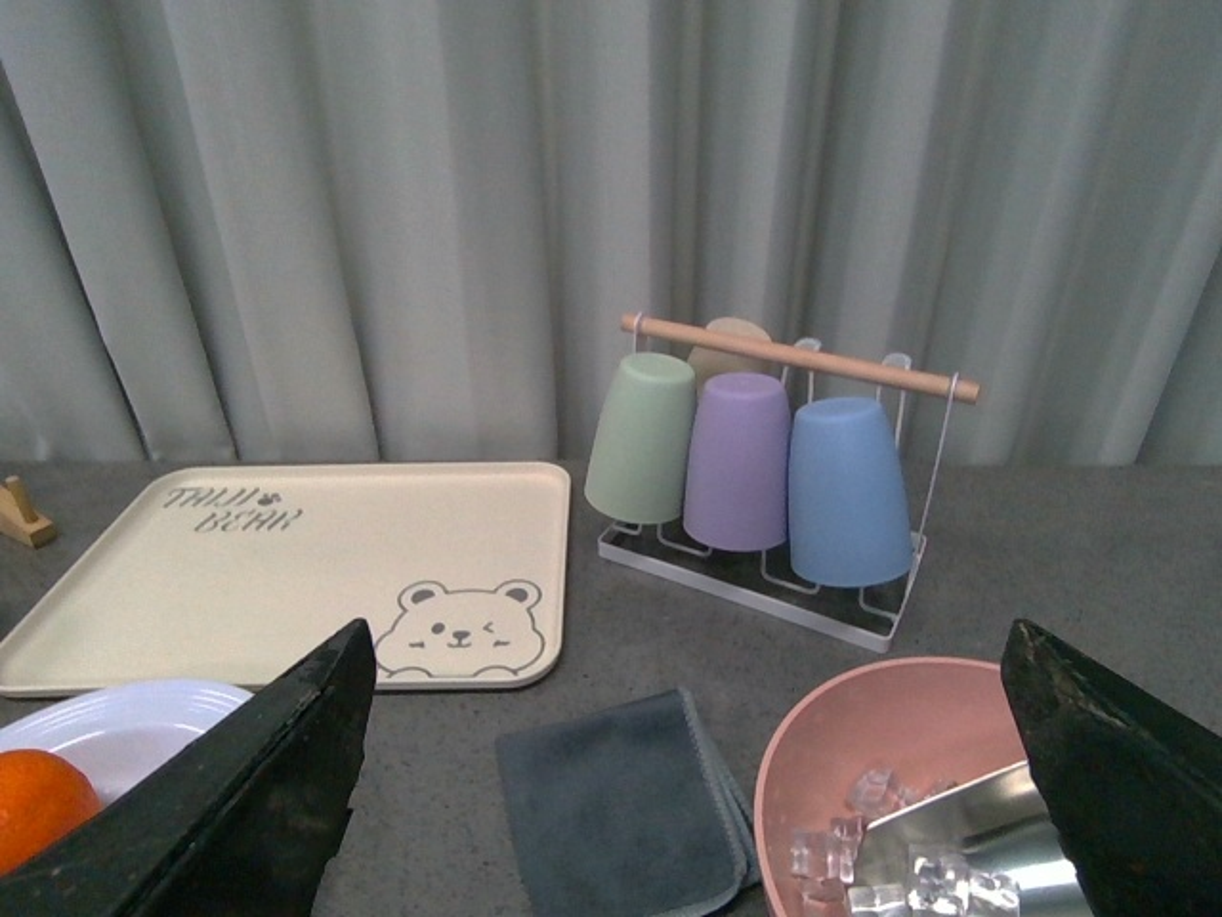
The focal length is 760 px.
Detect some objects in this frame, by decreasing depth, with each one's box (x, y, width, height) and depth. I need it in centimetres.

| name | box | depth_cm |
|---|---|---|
| wooden object | [0, 476, 57, 72] | 62.5 |
| cream bear tray | [0, 462, 571, 235] | 59.9 |
| green cup | [584, 352, 113, 171] | 54.1 |
| cup drying rack | [598, 313, 382, 340] | 53.7 |
| purple cup | [684, 373, 106, 179] | 50.7 |
| blue cup | [789, 397, 124, 191] | 47.4 |
| white plate | [0, 680, 250, 124] | 43.3 |
| dark gray cloth | [496, 688, 262, 229] | 40.9 |
| pink bowl | [754, 657, 271, 260] | 38.5 |
| clear plastic cube | [846, 768, 63, 53] | 37.3 |
| clear plastic cube | [831, 816, 34, 69] | 36.0 |
| orange fruit | [0, 749, 101, 126] | 35.4 |

